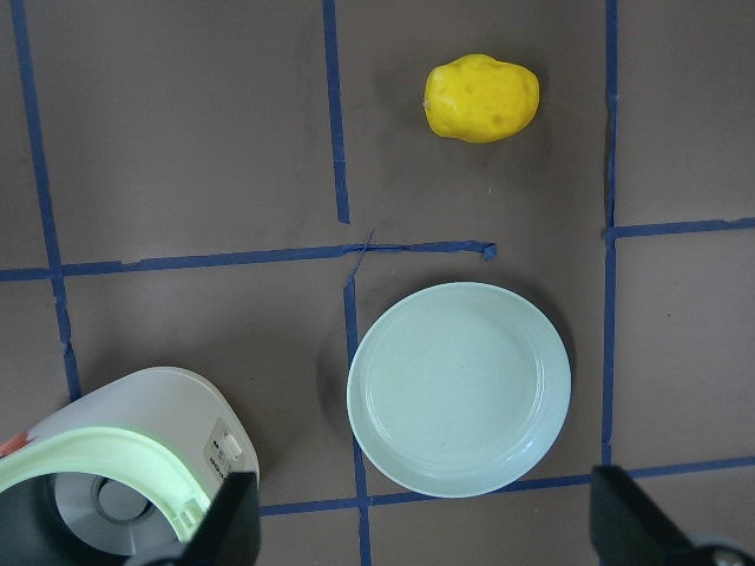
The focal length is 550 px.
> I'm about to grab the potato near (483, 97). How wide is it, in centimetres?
9.0 centimetres.
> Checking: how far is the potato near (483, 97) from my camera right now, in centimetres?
41.1 centimetres.
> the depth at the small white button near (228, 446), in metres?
0.409 metres.
